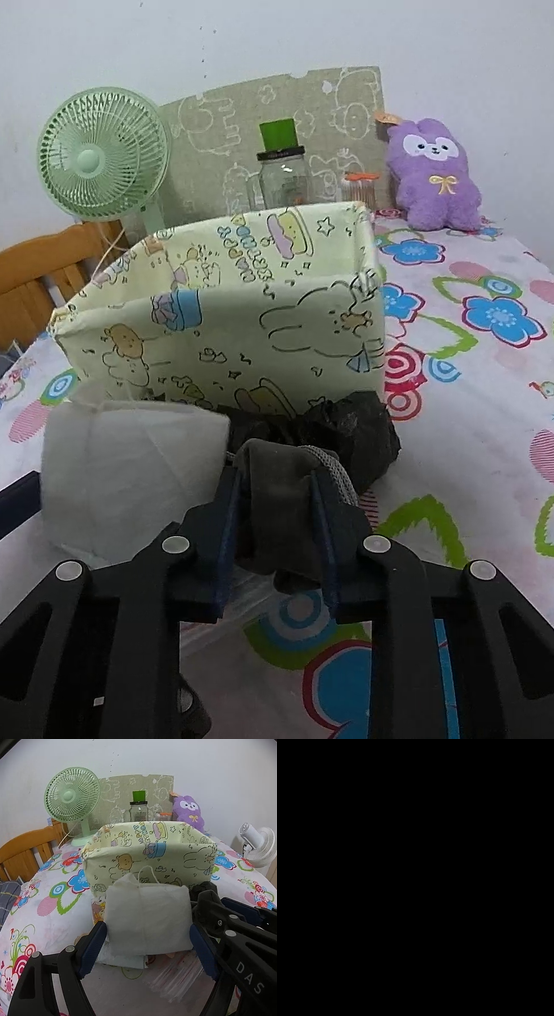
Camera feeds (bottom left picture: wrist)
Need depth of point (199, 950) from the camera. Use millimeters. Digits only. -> 79
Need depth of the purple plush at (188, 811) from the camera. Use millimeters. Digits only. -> 501
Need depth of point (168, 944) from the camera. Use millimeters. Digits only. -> 108
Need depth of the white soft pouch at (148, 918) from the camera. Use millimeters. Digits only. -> 113
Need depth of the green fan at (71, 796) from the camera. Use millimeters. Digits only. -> 338
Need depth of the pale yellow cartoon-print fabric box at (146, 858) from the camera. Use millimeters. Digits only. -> 170
